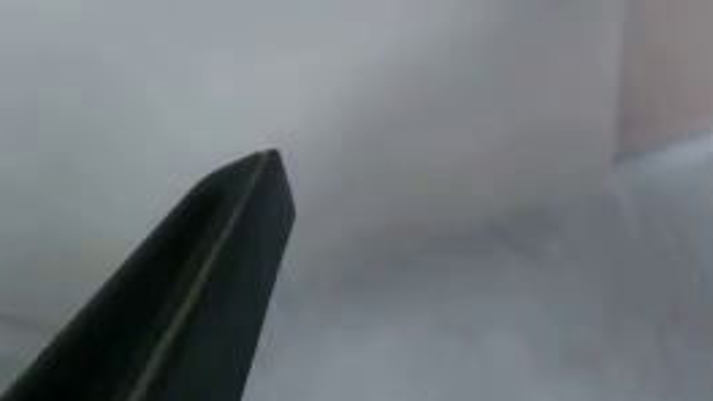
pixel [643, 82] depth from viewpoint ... 23.2 inches
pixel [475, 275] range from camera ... 27.5 inches
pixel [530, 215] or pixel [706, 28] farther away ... pixel [530, 215]
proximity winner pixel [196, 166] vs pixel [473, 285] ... pixel [196, 166]
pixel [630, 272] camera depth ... 26.5 inches
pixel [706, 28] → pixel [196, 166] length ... 14.5 inches
